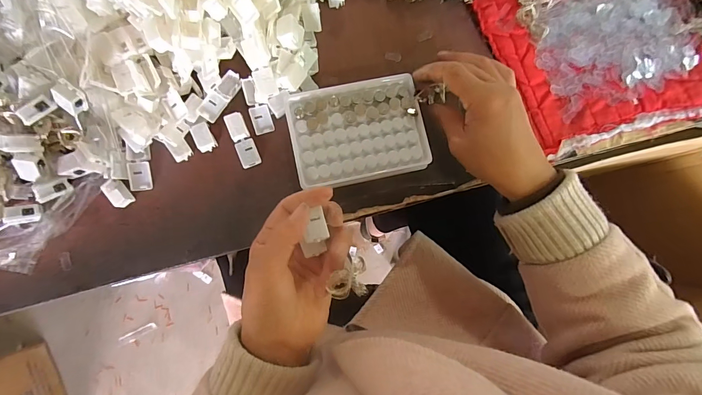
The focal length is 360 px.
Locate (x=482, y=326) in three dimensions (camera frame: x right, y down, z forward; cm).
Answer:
(14.7, 14.5, 39.8)

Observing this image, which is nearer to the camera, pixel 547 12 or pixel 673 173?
pixel 547 12

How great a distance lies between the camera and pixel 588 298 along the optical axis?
0.290 metres

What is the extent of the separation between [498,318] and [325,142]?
0.894 feet

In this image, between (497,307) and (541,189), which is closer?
(541,189)

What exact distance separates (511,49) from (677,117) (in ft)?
0.653

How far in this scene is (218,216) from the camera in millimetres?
355

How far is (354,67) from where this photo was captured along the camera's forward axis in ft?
1.264

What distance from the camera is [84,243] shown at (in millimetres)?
343

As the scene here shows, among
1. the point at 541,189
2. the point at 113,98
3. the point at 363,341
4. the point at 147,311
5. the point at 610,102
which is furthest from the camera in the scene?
the point at 147,311

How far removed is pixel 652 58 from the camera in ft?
1.283

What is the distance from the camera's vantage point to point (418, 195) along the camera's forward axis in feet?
1.214

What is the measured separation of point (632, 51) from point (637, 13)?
4.2cm

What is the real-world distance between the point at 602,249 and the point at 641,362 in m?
0.088

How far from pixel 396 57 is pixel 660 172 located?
2.364 ft

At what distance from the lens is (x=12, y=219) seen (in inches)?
12.62

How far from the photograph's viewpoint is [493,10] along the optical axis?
1.288 feet

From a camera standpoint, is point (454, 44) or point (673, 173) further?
point (673, 173)

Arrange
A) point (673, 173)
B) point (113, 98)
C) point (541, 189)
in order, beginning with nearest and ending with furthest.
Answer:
point (541, 189) < point (113, 98) < point (673, 173)

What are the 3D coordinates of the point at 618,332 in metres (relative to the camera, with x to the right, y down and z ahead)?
(0.208, 0.105, 0.277)

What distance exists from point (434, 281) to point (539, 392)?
21.5 cm

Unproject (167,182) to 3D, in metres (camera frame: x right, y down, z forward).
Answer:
(-0.184, -0.015, 0.355)

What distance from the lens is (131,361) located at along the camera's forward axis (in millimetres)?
999
